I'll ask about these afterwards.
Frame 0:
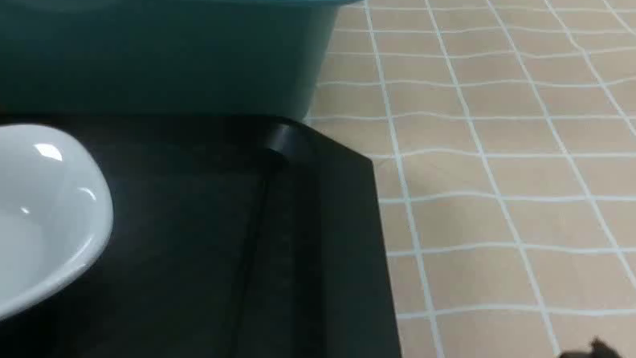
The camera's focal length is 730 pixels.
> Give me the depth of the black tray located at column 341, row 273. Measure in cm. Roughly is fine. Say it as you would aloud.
twenty-eight centimetres
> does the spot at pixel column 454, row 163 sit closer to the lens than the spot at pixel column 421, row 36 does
yes
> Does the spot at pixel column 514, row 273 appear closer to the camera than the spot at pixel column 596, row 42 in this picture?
yes
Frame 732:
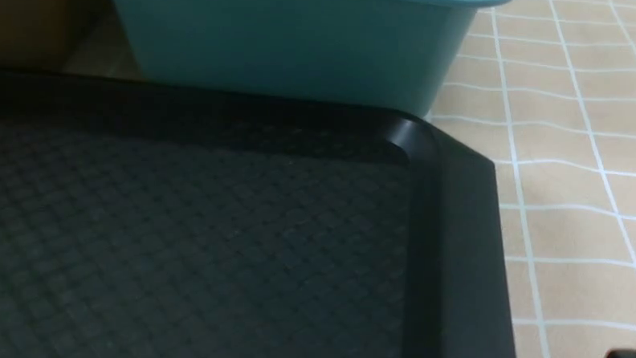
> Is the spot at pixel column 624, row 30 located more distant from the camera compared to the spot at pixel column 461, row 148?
yes
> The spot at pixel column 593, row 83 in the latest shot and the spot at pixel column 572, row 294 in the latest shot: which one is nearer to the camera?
the spot at pixel column 572, row 294 in the latest shot
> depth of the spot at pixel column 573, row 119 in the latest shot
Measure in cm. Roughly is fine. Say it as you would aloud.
forty-four centimetres
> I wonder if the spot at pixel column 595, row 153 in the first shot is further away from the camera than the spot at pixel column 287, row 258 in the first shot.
yes
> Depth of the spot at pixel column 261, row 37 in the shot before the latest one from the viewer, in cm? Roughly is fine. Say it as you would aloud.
thirty-eight centimetres
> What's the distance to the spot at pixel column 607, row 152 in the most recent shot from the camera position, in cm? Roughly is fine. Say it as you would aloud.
forty-one centimetres
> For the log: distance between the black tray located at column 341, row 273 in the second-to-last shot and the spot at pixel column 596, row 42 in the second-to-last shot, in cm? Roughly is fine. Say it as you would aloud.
thirty-four centimetres
